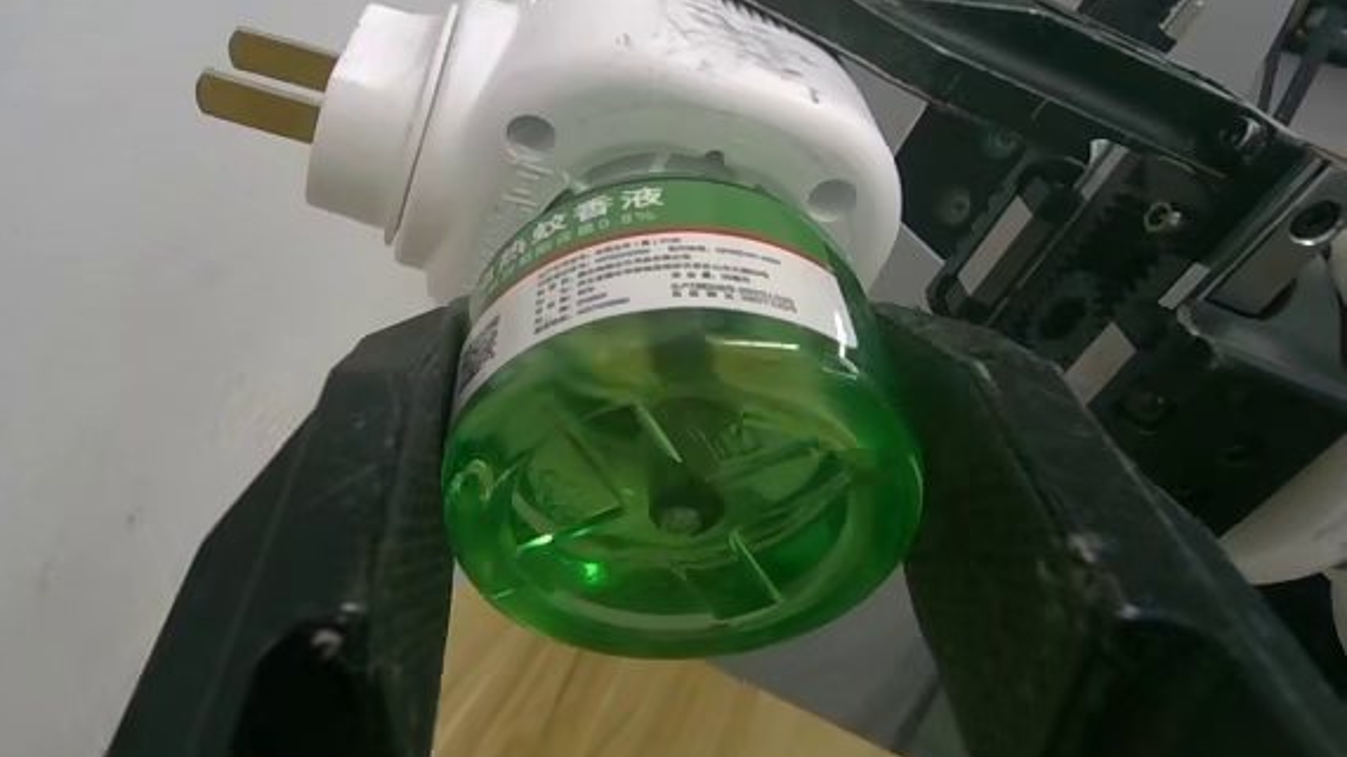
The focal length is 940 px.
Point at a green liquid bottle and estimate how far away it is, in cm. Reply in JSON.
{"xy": [682, 470], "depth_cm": 7.7}
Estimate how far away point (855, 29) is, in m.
0.106
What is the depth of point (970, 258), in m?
0.142
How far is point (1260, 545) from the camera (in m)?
0.121
